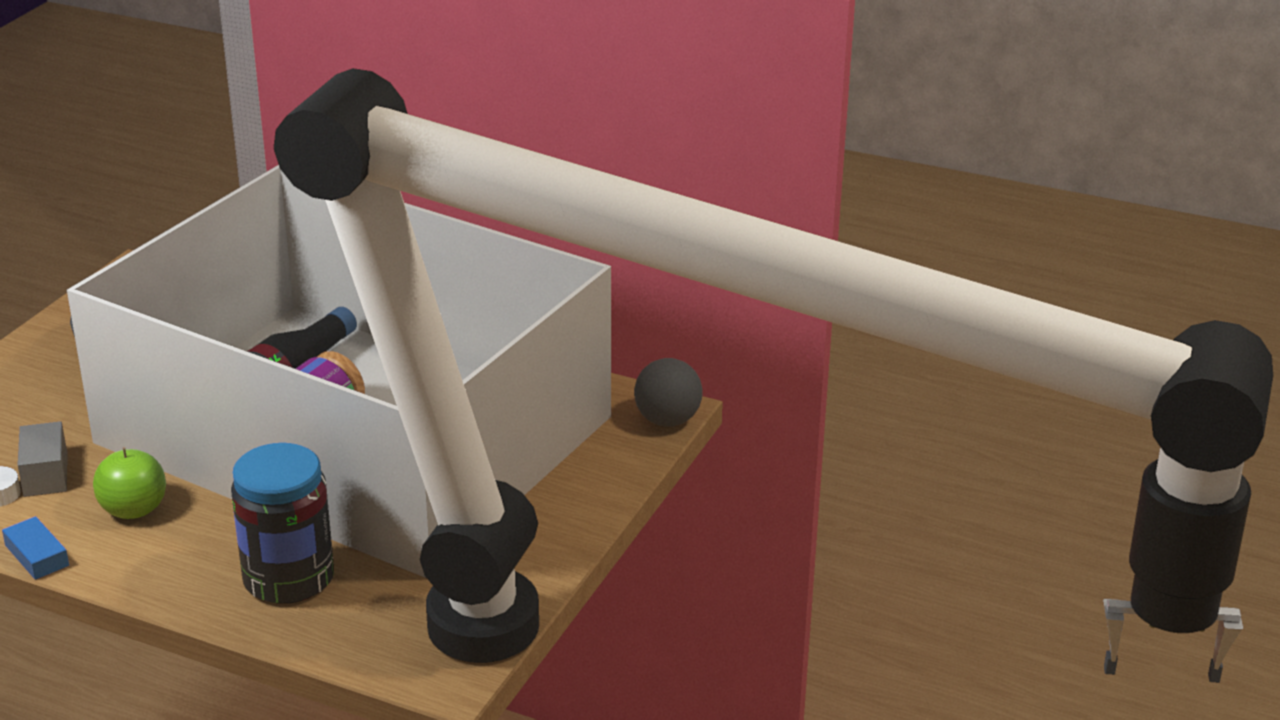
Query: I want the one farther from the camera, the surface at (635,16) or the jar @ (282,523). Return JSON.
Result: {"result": "surface at (635,16)"}
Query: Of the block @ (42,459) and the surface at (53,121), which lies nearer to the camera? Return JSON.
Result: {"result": "block @ (42,459)"}
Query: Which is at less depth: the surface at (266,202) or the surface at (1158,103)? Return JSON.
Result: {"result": "surface at (266,202)"}
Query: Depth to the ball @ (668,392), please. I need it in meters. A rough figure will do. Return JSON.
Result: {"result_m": 1.9}
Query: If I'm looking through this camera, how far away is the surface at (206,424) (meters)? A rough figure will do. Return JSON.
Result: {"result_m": 1.8}
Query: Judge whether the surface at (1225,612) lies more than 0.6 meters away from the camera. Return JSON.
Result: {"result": true}
